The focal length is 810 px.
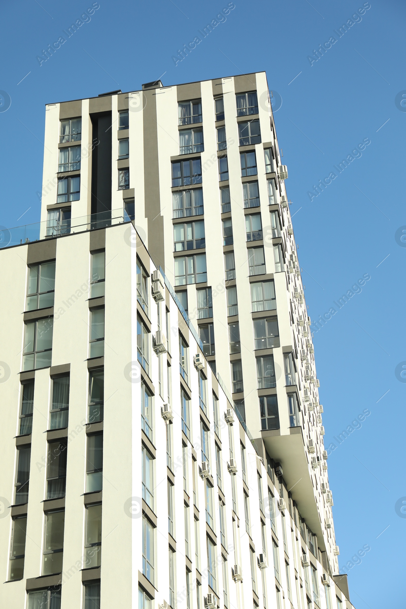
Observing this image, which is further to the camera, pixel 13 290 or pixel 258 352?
pixel 258 352

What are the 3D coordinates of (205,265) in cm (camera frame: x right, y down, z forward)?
(19, -338, 7075)

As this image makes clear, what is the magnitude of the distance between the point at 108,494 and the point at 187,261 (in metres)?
38.7

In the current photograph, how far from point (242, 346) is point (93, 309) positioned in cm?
2735

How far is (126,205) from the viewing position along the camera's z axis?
75.8 metres

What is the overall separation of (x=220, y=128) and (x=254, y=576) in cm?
4138

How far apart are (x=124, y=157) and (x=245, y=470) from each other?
3486cm

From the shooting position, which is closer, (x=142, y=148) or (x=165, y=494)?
(x=165, y=494)

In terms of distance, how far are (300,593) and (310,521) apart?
10381mm

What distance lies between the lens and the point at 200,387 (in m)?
50.4

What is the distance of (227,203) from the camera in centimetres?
7262

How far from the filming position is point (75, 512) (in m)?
34.7

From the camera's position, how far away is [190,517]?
42.9 metres

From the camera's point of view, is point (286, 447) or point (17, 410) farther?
point (286, 447)

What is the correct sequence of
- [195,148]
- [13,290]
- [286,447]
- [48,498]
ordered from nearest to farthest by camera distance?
1. [48,498]
2. [13,290]
3. [286,447]
4. [195,148]

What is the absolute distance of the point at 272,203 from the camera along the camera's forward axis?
234ft

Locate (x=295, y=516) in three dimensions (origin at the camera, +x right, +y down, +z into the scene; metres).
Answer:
(8.16, 18.73, 71.56)

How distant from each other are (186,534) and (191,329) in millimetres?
13556

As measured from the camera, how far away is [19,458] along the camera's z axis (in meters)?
37.3

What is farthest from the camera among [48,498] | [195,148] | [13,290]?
[195,148]

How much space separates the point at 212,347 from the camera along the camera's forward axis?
6688 centimetres

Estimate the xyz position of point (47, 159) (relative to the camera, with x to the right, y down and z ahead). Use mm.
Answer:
(-15180, -14093, 78750)

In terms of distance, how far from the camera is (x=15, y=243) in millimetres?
43219
